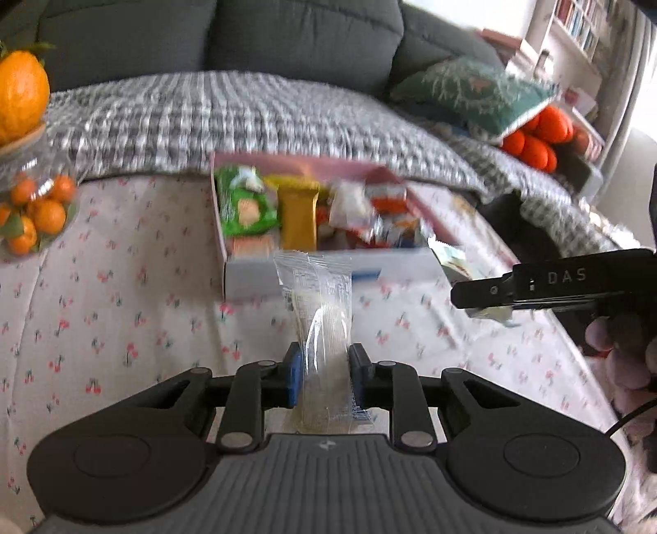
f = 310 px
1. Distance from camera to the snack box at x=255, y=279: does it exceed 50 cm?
No
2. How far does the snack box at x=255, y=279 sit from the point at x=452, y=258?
~15.0 cm
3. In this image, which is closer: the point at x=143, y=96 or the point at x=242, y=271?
The point at x=242, y=271
